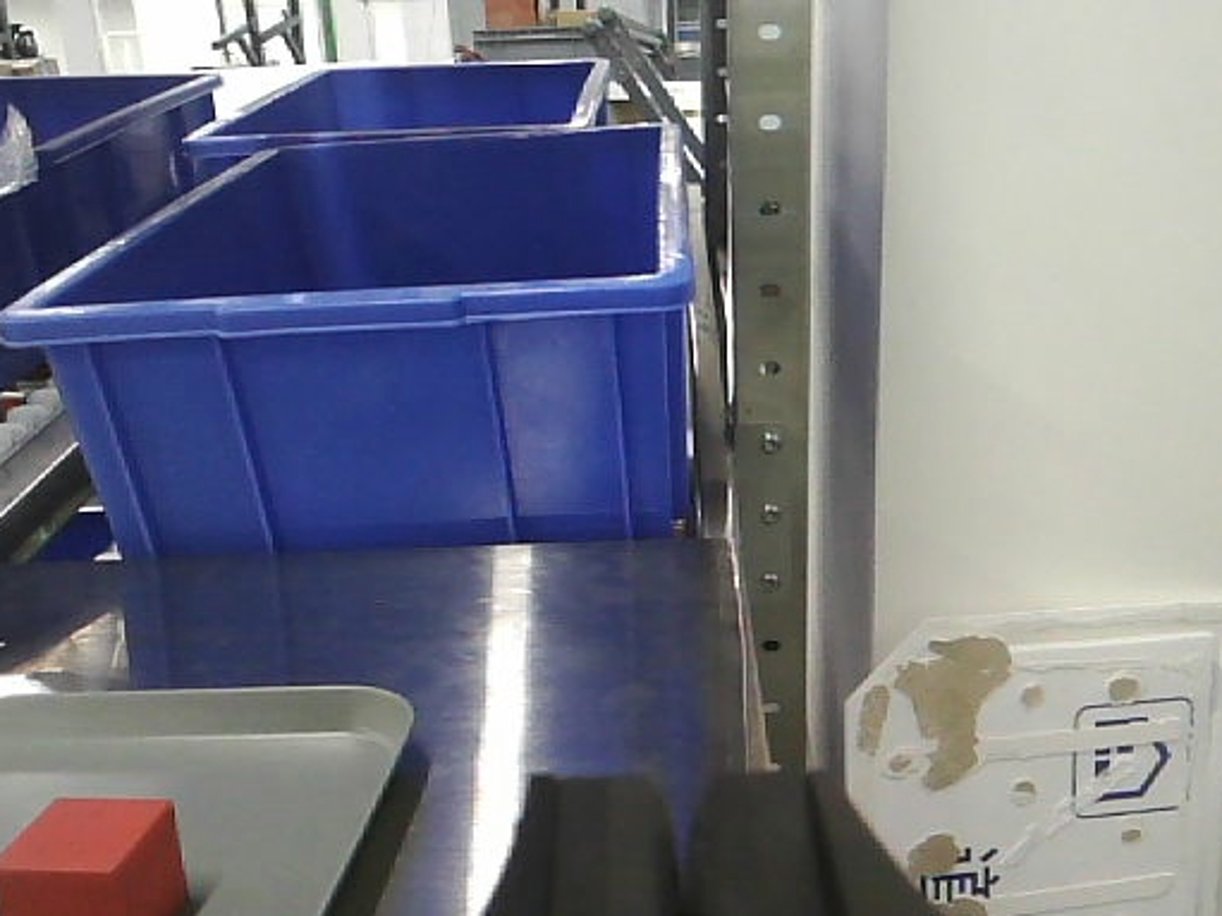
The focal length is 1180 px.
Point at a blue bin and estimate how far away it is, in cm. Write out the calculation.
Pixel: (402, 340)
Edges: (53, 361), (686, 329)
Size in the image = sqrt((686 - 53)**2 + (361 - 329)**2) = 634 px
Real size ~ 31.7 cm
Depth = focal length * real size / size in the image = 1180 * 31.7 / 634 = 59.0 cm
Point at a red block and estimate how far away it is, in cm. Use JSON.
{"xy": [89, 886], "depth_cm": 31.2}
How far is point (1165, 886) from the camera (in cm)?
94.1
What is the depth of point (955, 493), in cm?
85.4
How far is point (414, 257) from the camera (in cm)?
100.7
